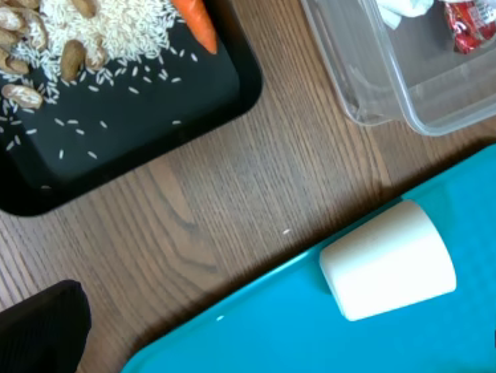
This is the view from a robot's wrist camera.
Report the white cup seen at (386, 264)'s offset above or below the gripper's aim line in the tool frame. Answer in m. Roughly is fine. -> The up/down move of the end effector in its own frame that lines it up with the white cup seen at (386, 264) is 0.14 metres down.
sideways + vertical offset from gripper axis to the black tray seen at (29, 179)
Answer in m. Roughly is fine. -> It's 0.18 metres left and 0.08 metres down in the gripper's frame.
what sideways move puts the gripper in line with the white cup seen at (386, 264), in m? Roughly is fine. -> Just about 0.07 metres right.
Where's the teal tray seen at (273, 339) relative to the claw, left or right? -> Left.
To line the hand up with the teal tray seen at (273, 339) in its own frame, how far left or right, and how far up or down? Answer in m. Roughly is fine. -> To line the gripper up with the teal tray seen at (273, 339) in its own frame, it should move 0.02 metres left and 0.23 metres down.
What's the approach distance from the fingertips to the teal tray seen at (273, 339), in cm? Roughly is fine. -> 18 centimetres more.
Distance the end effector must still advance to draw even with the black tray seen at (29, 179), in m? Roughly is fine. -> Around 0.19 metres to go.
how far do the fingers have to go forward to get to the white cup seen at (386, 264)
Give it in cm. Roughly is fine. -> I'd say 18 centimetres.
